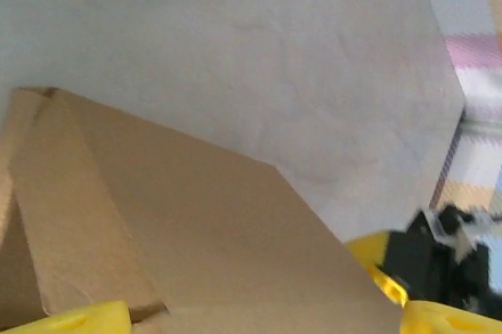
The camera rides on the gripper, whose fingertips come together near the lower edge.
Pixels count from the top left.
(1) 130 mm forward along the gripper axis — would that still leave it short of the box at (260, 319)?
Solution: no
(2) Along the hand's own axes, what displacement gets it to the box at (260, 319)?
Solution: 1 mm to the left, 62 mm down, 61 mm forward
